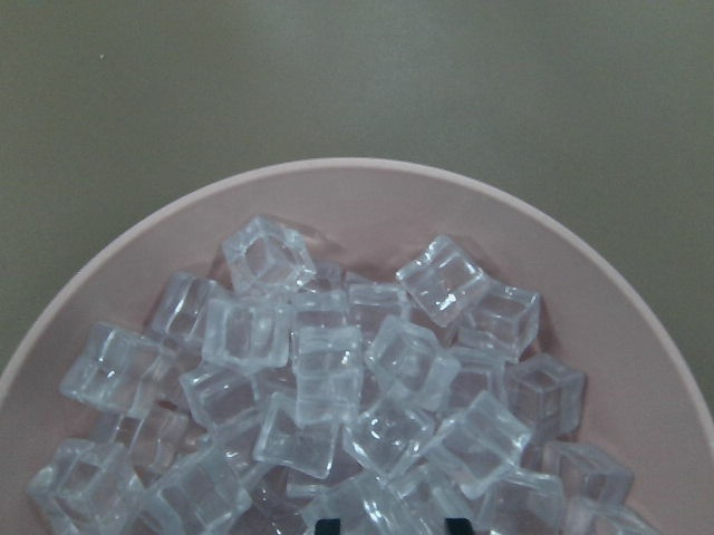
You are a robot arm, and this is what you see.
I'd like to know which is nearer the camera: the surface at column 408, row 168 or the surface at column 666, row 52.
surface at column 408, row 168
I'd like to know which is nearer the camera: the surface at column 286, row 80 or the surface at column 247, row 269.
surface at column 247, row 269
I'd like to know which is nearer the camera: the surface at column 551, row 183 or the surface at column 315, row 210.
surface at column 315, row 210
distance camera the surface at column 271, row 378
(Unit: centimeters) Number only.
17.8
